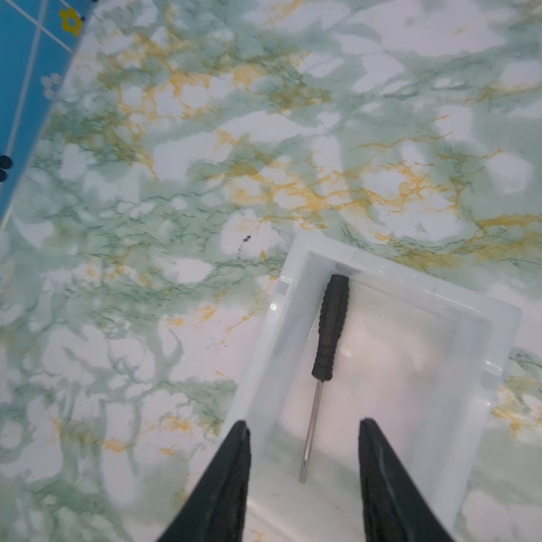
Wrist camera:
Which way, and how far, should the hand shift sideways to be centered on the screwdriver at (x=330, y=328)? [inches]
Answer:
right by 1.2
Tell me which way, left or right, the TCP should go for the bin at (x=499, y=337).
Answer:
right
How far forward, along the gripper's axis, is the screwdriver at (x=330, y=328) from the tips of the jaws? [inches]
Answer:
4.7
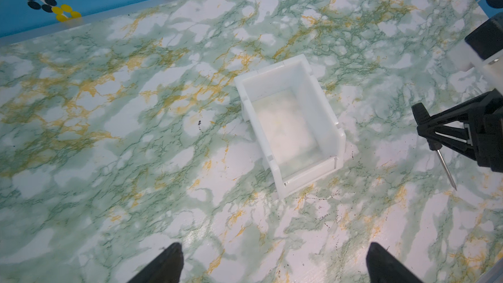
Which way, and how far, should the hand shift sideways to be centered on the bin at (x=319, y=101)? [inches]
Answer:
right by 3.0
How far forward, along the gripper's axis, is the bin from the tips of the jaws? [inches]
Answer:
8.8
